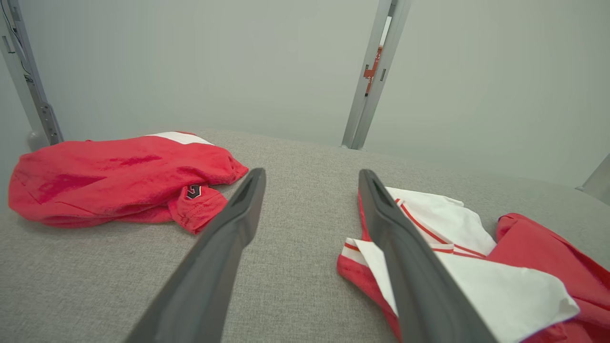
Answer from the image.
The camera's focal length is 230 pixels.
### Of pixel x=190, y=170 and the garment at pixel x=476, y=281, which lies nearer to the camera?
the garment at pixel x=476, y=281

